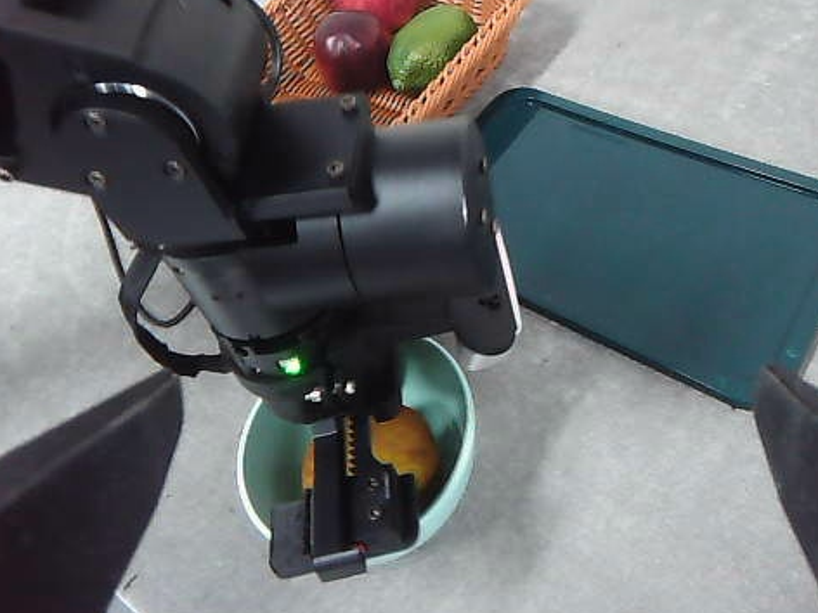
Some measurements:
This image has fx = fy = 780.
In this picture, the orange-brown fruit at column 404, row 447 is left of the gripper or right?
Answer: Left.
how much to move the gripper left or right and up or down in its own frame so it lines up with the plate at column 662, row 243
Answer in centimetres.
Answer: Right 12.0 centimetres, down 12.5 centimetres.
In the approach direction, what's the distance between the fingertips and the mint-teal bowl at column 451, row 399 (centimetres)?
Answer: 23.7 centimetres.
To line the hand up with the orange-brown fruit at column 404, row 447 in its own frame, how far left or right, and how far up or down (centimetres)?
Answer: Left 3.2 centimetres, down 17.7 centimetres.
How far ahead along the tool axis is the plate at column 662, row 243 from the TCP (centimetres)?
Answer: 33.7 centimetres.
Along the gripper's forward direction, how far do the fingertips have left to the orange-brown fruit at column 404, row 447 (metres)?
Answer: 0.210 metres.
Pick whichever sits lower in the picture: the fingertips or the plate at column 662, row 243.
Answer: The fingertips.
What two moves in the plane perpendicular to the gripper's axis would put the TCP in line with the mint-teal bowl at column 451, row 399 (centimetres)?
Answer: Left 0.9 centimetres, down 16.8 centimetres.
